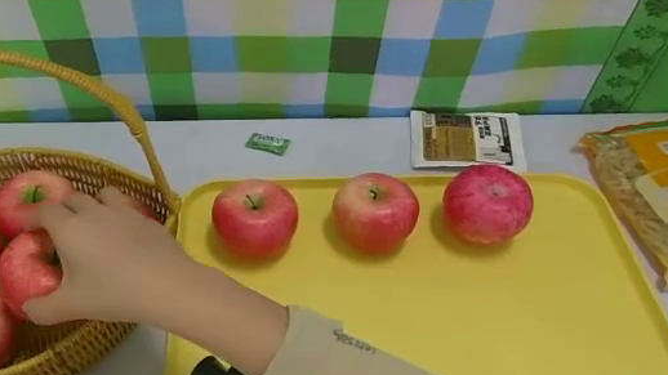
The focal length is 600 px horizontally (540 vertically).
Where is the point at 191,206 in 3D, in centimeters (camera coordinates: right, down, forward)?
(-14.2, 2.1, 59.1)

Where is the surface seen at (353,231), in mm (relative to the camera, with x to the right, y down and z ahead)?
(17, 45, 555)

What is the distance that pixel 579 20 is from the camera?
0.69 m

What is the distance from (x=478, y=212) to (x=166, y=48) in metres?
0.38

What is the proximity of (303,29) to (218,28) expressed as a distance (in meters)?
0.09

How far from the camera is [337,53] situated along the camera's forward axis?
2.209 ft

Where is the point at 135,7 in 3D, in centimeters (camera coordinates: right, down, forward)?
(-20.3, -20.5, 60.2)

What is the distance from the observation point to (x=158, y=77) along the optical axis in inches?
26.82

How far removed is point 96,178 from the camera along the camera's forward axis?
1.846 feet

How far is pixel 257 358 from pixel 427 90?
46.3 cm

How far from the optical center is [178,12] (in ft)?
2.00

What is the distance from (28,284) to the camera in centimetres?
38.7

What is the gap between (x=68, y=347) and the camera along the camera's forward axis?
425 millimetres

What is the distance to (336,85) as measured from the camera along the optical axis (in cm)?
71.2

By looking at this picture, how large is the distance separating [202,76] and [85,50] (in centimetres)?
13.3

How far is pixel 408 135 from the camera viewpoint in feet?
2.39
